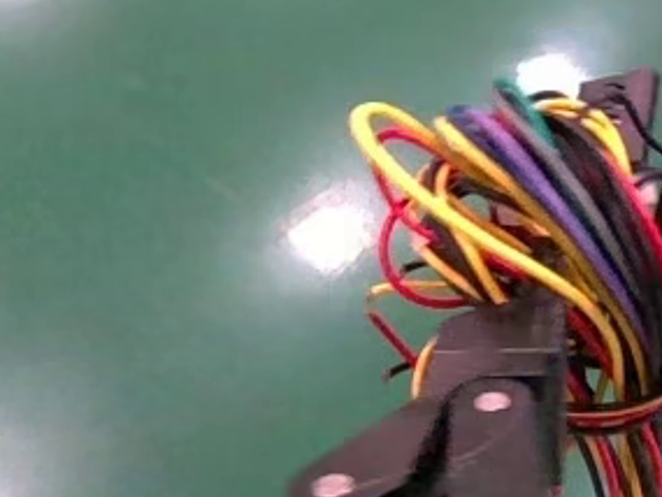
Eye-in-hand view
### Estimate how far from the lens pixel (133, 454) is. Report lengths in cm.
128.2

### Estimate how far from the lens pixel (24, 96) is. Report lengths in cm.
156.5

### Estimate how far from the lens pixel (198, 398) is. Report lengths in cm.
135.1

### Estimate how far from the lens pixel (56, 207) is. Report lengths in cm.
146.9

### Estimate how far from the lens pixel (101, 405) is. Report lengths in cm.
130.8

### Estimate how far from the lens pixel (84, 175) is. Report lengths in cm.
151.5

